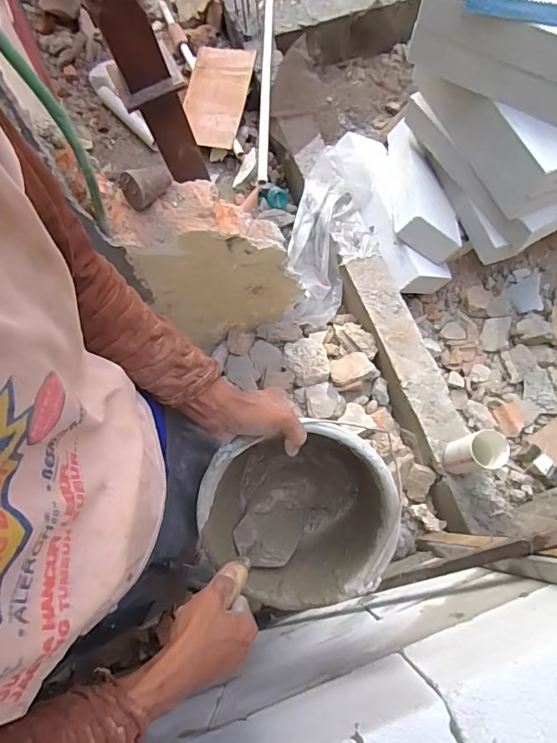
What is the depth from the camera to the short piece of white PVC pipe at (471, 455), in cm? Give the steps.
Edge pixels: (441, 456), (510, 448)
Actual size across the line of sight ≈ 18.3 cm
Size in pixels = √((510 - 441)² + (456 - 448)²) = 69 px
Focal length ≈ 470 px
Depth = focal length · actual size / size in pixels = 470 · 18.3 / 69 = 124.7 cm
